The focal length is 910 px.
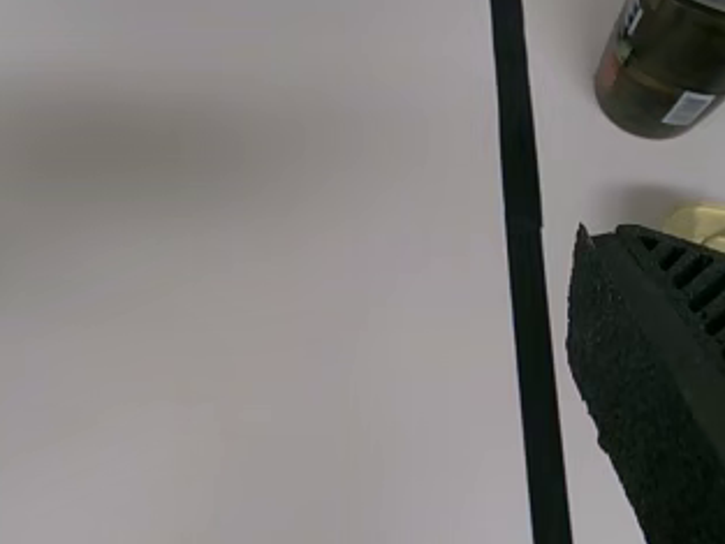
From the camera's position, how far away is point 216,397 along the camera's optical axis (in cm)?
44.1

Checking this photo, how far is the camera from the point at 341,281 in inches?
18.29

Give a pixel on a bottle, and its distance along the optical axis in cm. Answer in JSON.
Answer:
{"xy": [705, 1], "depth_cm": 39.1}

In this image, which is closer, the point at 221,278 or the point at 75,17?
the point at 221,278

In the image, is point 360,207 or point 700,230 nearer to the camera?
point 700,230

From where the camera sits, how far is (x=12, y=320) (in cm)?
44.8

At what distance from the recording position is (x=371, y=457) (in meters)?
0.436

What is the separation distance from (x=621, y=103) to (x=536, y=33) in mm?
73

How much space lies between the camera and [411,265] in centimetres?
46.9

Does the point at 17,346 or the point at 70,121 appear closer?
the point at 17,346

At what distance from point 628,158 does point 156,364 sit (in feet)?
0.892

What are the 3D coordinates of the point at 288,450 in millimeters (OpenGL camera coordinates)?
(-35, -83, -435)

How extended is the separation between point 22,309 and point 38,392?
0.044 m

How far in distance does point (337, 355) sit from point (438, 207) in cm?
9.6

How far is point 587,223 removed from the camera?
48.3 cm

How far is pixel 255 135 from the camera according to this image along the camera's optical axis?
49.0 cm

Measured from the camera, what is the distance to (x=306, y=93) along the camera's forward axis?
0.500 meters

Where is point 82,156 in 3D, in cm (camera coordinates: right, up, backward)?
(-15.1, 6.2, -48.0)
